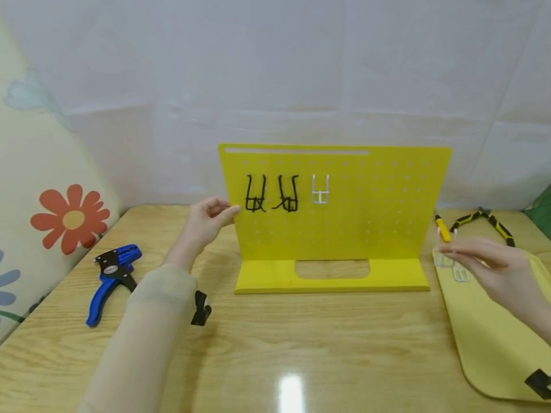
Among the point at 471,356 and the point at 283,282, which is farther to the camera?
the point at 283,282

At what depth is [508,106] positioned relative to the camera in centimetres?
48.6

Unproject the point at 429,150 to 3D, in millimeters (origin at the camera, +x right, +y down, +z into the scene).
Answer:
(247, -100, 415)

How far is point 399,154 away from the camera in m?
0.418

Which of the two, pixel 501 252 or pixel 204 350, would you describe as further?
pixel 204 350

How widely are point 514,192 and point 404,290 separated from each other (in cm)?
41.1

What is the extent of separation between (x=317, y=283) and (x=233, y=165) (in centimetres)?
27.6

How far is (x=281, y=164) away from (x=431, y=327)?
1.263ft

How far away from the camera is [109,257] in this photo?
60.2 centimetres

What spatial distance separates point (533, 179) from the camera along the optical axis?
549mm

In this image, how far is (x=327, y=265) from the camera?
55.2cm

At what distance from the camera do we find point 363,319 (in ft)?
1.479

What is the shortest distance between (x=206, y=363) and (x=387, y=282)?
1.074ft

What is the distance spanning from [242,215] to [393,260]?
315mm

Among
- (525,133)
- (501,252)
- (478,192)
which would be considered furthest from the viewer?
(478,192)

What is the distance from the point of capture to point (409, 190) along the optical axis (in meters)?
0.453

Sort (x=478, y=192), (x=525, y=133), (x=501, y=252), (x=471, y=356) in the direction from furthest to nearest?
(x=478, y=192), (x=525, y=133), (x=471, y=356), (x=501, y=252)

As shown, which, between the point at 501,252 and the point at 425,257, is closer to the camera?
the point at 501,252

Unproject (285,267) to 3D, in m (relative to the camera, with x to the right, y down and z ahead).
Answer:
(0.020, 0.132, 0.557)

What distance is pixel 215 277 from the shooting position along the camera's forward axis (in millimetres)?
554

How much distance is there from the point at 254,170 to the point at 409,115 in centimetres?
34.8

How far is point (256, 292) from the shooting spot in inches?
20.32

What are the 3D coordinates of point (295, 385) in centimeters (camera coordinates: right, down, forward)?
(2.9, 27.4, 39.0)
